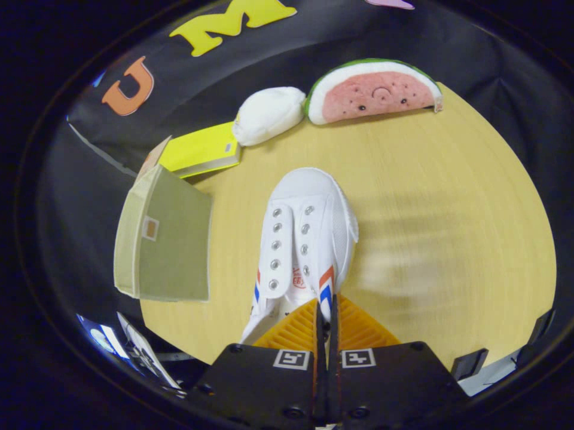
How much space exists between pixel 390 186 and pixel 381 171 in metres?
0.034

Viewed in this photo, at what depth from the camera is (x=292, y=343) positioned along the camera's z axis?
0.262 ft

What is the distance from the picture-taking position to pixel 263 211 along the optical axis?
14.04 inches

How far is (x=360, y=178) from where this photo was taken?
0.291 metres

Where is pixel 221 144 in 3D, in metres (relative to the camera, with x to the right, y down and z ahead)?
(-0.177, -0.205, 0.447)

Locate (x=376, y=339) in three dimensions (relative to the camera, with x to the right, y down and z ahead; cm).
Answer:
(4.2, 7.6, 7.2)

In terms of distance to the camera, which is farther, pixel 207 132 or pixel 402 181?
pixel 207 132

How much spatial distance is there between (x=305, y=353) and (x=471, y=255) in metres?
0.260

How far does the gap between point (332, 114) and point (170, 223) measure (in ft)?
1.281

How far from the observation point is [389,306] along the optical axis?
7.78 inches

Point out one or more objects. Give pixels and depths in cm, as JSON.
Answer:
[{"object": "yellow book", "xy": [202, 149], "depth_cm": 45.0}, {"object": "white plush", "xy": [268, 114], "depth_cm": 35.3}, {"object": "olive-green fabric storage box", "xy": [164, 245], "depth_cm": 28.9}, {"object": "watermelon-slice plush", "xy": [373, 89], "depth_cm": 24.8}, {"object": "white canvas shoe", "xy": [302, 239], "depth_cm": 15.6}, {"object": "wooden table", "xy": [448, 209], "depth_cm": 20.4}]

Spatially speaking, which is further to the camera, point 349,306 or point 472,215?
point 472,215

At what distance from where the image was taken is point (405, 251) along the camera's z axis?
0.216 metres

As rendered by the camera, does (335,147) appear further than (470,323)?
Yes

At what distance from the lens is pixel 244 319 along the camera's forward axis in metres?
0.291

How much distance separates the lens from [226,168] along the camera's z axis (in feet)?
1.561

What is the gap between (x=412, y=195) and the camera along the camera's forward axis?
239mm

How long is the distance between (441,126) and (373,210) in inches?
10.46
